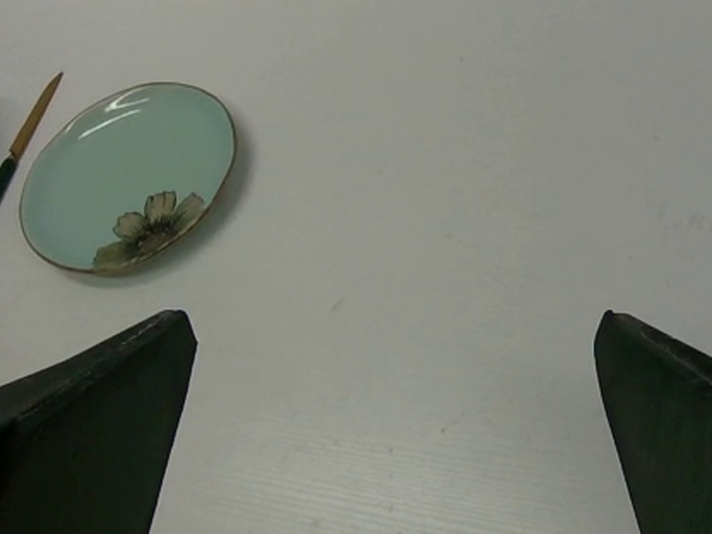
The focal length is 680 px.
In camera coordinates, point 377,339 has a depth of 46.3 centimeters.
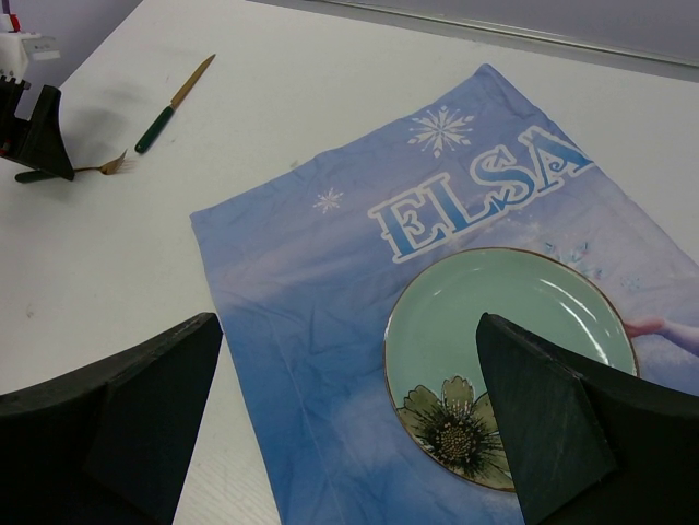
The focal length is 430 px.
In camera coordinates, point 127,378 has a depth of 8.9 centimeters.
